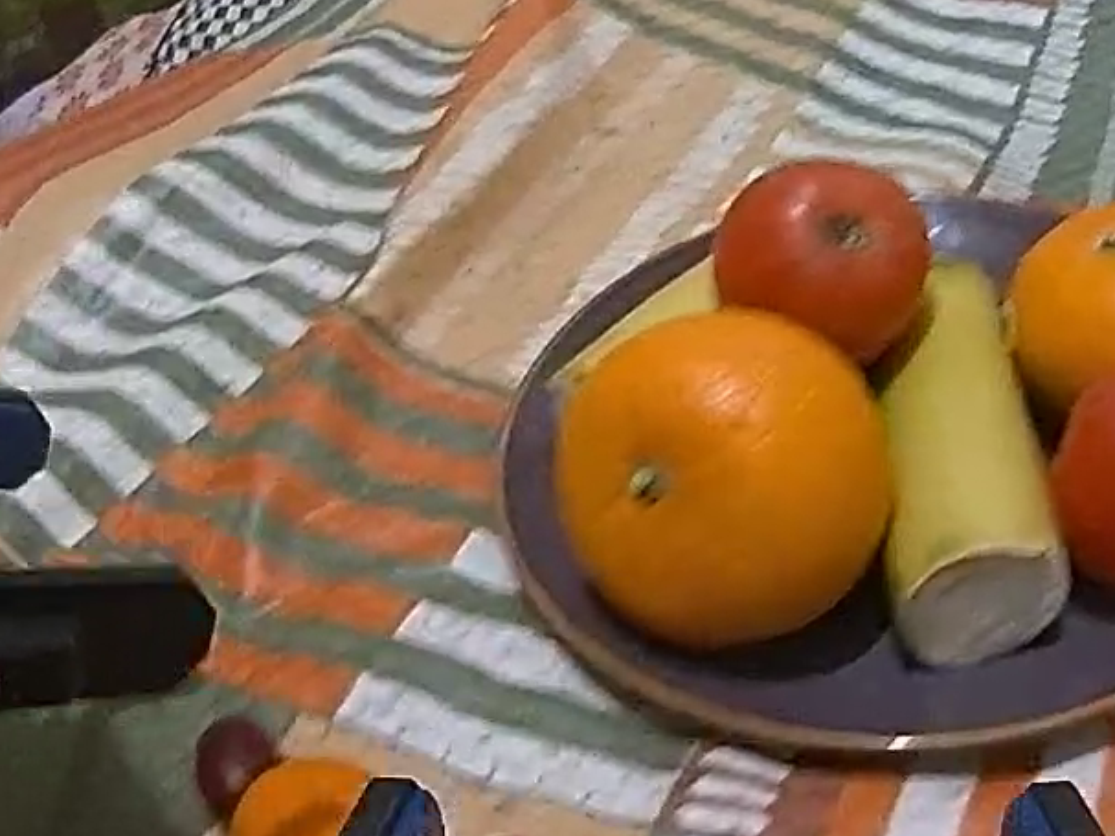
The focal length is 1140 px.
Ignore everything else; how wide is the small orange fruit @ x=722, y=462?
approx. 6.4 cm
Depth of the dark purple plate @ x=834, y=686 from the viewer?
approx. 22.3 cm
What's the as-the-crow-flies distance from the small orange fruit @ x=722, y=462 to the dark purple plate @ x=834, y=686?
approx. 5.2 cm
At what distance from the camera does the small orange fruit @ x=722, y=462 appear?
approx. 20.3 cm
